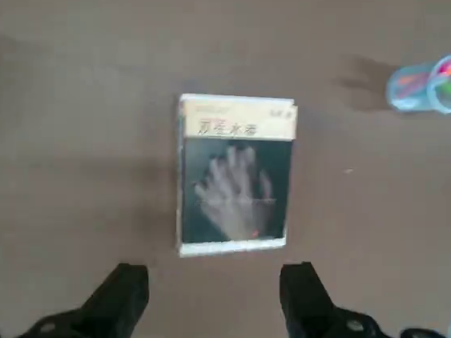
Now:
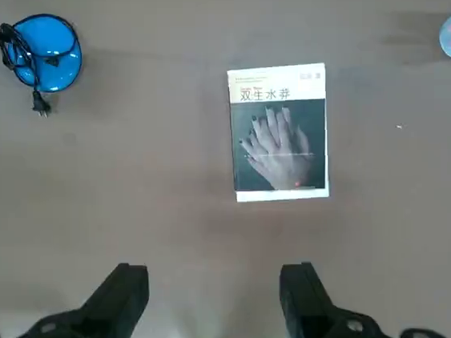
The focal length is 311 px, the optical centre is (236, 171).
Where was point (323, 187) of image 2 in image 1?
[281, 236]
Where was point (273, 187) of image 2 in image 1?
[228, 238]
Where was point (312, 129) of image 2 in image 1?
[276, 173]
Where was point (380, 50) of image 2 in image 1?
[340, 92]
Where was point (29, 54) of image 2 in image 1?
out of view
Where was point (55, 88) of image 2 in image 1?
out of view
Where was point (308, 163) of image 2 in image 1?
[268, 211]
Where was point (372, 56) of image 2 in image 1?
[332, 97]
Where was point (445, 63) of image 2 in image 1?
[391, 114]
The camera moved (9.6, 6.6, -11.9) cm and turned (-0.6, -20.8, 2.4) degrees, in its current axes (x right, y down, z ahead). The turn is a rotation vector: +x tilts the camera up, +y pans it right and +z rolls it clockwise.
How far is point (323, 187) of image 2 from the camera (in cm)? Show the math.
Same point in image 1: (281, 236)
Lens distortion: small
Without the rotation = (281, 236) rotated by (0.6, 20.8, -2.4) degrees = (412, 236)
Shift in x = 412 - 323 = 89 px
Pixels from centre = 412 - 236 = 176 px
Depth = (focal length × move right - pixels from centre × move ahead) / shift = (311 × 9.6 - 176 × (-11.9)) / 89 = (2985.6 - (-2094.4)) / 89 = 5080 / 89 = 57.1 cm
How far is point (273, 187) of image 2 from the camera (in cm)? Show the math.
Same point in image 1: (228, 238)
Lens distortion: small
Without the rotation = (228, 238) rotated by (0.6, 20.8, -2.4) degrees = (348, 236)
Shift in x = 348 - 273 = 75 px
Pixels from centre = 348 - 236 = 112 px
Depth = (focal length × move right - pixels from centre × move ahead) / shift = (311 × 9.6 - 112 × (-11.9)) / 75 = (2985.6 - (-1332.8)) / 75 = 4318.4 / 75 = 57.6 cm
